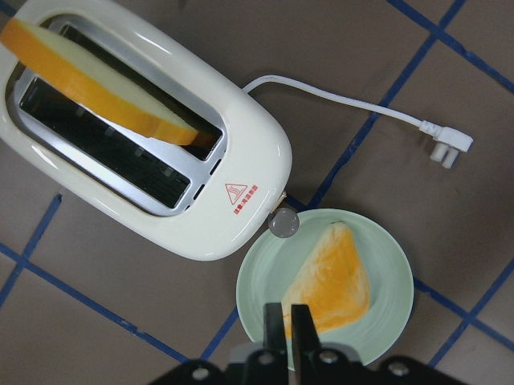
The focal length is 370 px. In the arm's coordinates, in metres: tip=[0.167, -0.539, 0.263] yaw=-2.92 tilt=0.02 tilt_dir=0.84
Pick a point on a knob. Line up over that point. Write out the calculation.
Knob: at (283, 224)
Going straight down, the gripper lands at: (272, 219)
Error right in the image ≈ 0.005 m
Error up in the image ≈ 0.021 m
Image right, in the arm's axes = (cos(yaw), sin(yaw)) = (cos(-2.92), sin(-2.92)) = (-0.976, -0.220)
Image up, in the arm's axes = (-sin(yaw), cos(yaw)) = (0.220, -0.976)
Move = error right × image right + error up × image up = 0.005 × (-0.976, -0.220) + 0.021 × (0.220, -0.976) = (0.000, -0.022) m
Target = tip + move = (0.167, -0.539) + (0.000, -0.022) = (0.167, -0.561) m
Distance to move = √(0.000² + (-0.022)²) = 0.022 m
Lined up before moving (within 0.02 m)? 0.022 ≥ 0.02, so no
